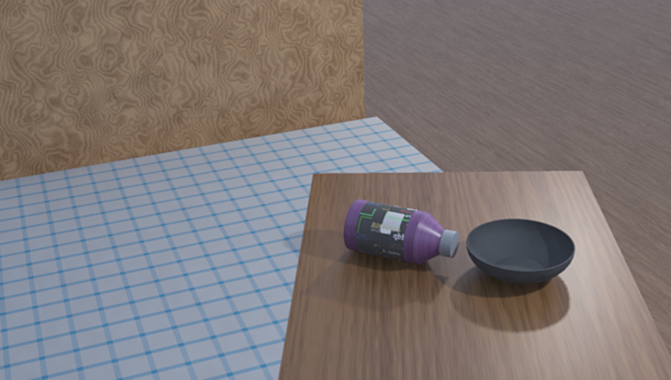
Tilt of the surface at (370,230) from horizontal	66°
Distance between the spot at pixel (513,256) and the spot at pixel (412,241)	13 centimeters
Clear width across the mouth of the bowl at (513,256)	12 centimeters
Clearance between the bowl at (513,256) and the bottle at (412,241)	1 centimeter
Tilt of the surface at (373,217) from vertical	55°
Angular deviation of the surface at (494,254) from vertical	61°
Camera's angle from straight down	64°
